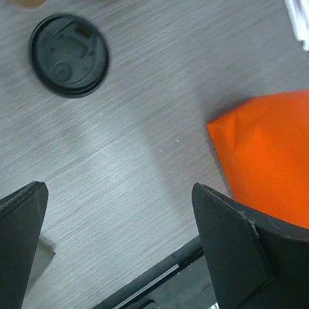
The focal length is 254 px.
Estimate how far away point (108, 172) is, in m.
0.399
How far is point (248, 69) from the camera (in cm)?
43.8
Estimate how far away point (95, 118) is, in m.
0.382
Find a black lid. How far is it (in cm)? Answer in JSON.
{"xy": [69, 55], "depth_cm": 26.4}
